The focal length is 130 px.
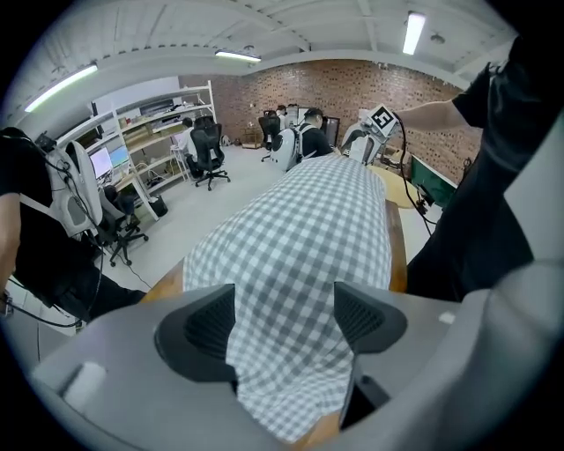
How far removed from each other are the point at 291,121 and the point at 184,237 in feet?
10.311

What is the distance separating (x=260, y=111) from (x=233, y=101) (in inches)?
50.18

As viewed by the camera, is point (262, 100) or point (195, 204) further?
point (262, 100)

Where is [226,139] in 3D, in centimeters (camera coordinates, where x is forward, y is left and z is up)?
(418.2, 211.8, 288.4)

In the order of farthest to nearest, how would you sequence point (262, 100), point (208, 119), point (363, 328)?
1. point (262, 100)
2. point (208, 119)
3. point (363, 328)

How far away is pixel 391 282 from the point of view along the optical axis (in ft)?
0.961

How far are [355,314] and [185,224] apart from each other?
1.784 metres

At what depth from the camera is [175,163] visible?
2001 millimetres

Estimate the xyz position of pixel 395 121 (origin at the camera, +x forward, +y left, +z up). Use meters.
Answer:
(0.260, -0.307, 0.273)

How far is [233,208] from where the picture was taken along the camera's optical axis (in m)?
1.600

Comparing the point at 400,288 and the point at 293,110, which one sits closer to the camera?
the point at 400,288

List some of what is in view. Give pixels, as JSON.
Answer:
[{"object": "checked cloth", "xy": [308, 230]}]

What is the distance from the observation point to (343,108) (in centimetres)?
232.5

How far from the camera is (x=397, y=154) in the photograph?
1.951m

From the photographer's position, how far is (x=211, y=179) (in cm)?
196.8

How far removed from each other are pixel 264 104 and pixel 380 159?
3.350m

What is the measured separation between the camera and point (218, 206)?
63.89 inches

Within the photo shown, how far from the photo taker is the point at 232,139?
4.265 m
